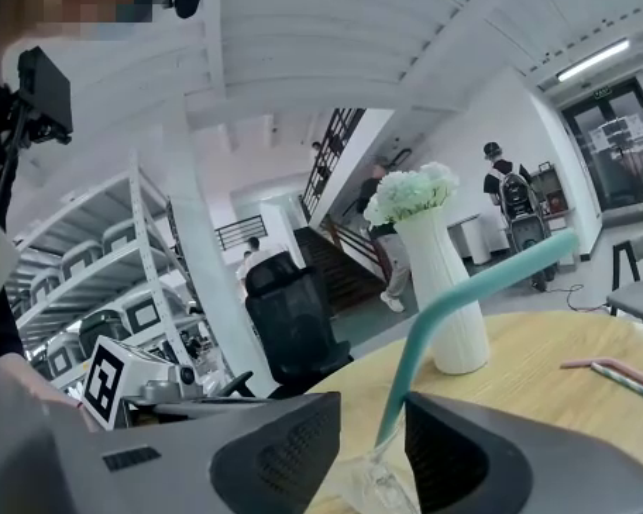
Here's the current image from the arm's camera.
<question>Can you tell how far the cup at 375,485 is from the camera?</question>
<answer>12.8 cm.</answer>
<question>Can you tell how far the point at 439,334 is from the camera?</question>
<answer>24.9 cm.</answer>
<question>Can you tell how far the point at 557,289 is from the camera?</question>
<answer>136.4 cm.</answer>
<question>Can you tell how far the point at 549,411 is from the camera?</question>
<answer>9.4 cm.</answer>
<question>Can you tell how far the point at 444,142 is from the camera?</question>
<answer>325.1 cm.</answer>
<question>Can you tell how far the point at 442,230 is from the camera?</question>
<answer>25.7 cm.</answer>
